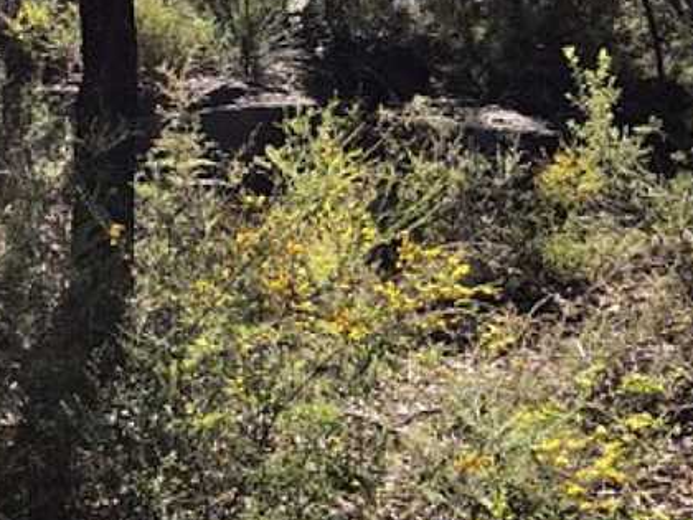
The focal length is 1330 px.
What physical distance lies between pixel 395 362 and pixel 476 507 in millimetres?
547

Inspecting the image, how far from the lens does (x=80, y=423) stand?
12.5ft

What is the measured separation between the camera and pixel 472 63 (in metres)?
11.0

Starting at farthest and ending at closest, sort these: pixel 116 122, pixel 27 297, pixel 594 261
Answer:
pixel 594 261, pixel 116 122, pixel 27 297

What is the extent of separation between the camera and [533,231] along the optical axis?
310 inches

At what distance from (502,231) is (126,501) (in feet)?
14.1

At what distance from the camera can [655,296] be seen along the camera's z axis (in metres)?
6.41

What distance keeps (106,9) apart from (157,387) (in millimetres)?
2213

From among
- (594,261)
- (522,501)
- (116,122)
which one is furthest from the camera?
(594,261)

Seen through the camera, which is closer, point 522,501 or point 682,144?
point 522,501

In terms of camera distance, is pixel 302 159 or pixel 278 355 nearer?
pixel 278 355

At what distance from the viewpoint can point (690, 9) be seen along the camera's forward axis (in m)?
10.9

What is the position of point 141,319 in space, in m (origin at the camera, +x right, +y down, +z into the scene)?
(-0.65, 0.19, 4.15)

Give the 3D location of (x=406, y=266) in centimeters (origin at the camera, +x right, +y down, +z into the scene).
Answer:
(23, 2, 505)

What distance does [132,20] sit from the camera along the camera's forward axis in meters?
5.61

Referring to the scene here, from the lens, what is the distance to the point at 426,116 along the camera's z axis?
855 cm

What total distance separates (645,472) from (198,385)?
1.68 meters

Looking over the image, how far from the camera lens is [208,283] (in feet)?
13.7

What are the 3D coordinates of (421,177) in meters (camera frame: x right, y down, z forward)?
(0.40, -0.44, 7.09)

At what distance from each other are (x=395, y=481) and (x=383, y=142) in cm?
457

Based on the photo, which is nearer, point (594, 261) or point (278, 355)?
point (278, 355)

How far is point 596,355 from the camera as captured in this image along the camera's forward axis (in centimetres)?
529

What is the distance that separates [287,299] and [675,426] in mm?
1880
